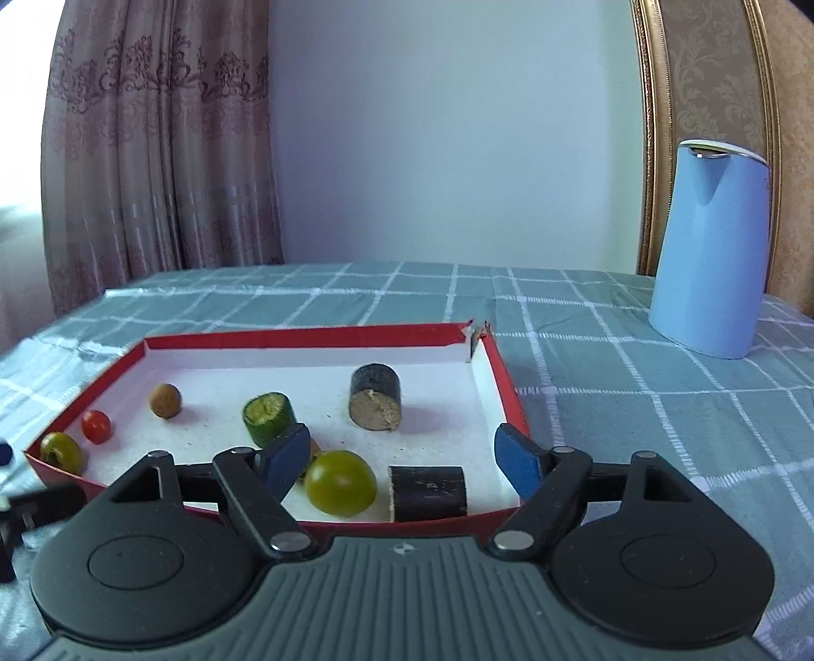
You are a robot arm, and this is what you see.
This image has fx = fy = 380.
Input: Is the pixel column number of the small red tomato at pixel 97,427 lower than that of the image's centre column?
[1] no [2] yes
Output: 2
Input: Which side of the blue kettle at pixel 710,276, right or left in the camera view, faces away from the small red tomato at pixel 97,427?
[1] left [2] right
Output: 2
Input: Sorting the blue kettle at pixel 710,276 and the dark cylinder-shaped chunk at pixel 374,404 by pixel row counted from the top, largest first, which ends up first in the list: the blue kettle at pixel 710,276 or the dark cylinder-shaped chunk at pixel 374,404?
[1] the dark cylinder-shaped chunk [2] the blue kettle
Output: 1
